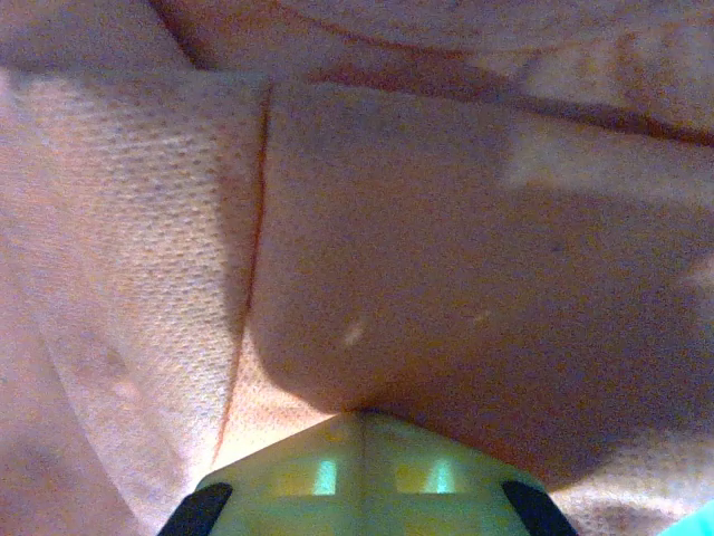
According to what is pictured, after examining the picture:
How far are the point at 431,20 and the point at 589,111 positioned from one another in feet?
0.092

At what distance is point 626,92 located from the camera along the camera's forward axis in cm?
6.1

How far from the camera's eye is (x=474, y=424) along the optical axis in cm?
8.4

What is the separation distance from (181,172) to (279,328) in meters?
0.034

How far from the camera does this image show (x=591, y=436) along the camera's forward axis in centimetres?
7.6

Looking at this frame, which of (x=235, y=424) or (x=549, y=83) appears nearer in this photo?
(x=549, y=83)

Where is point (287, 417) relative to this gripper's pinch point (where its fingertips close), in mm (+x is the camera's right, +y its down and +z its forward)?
(-17, -3, 1)

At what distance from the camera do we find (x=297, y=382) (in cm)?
8.9

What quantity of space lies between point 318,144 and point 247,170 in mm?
14

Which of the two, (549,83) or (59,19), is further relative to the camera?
(59,19)

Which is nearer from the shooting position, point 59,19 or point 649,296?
point 649,296

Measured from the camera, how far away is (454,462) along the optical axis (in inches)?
2.75

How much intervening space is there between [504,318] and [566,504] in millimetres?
37

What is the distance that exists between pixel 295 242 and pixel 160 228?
2.6 centimetres

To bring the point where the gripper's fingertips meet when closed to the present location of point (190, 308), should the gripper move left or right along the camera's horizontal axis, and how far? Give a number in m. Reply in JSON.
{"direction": "left", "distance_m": 0.035}

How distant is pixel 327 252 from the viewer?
7.8 centimetres

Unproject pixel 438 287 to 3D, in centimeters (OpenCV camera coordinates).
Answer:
(1.4, 0.3, 7.7)

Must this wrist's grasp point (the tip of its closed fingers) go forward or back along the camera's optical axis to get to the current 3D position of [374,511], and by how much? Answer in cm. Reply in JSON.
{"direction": "back", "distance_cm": 3.7}

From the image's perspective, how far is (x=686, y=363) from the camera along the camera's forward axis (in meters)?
0.069

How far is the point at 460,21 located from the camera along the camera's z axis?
2.62 inches

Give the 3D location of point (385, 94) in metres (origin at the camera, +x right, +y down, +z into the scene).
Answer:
(0.004, -0.029, 0.071)

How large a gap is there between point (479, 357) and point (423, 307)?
0.047ft

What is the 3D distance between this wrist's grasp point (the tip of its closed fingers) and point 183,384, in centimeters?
4.1

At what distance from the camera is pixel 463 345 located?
0.259 ft

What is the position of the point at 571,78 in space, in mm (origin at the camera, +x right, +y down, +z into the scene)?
(31, -28, 63)
